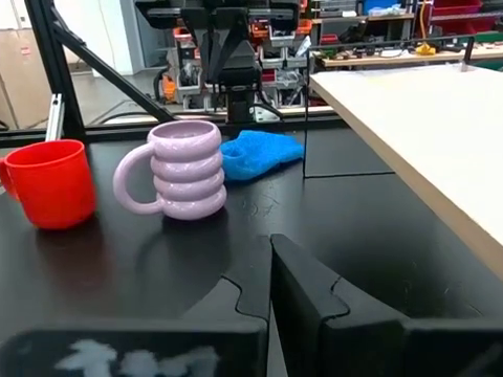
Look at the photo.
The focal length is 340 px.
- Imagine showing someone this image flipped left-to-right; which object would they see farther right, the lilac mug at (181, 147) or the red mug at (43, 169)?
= the red mug
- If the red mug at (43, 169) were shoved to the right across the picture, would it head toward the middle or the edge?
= the middle
